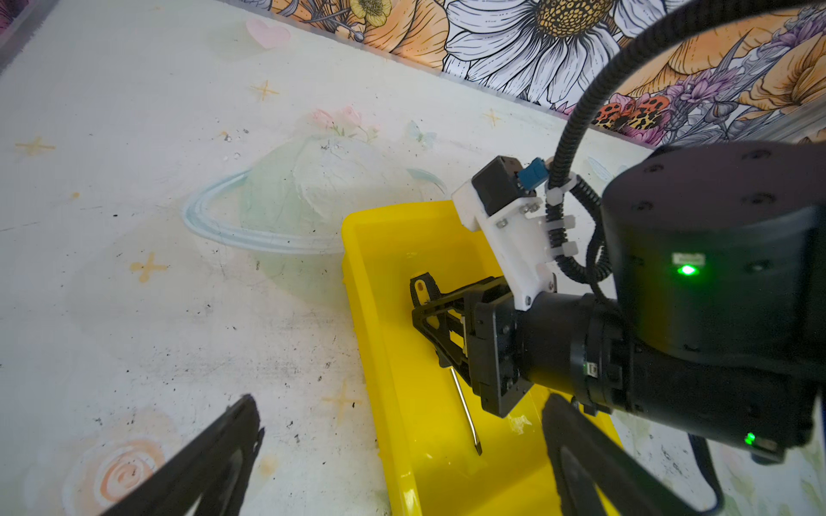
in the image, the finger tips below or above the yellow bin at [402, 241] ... below
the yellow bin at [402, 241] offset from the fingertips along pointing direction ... 19.3 cm
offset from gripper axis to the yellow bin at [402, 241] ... right by 0.2 cm, down by 3.1 cm
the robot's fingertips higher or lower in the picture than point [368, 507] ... higher
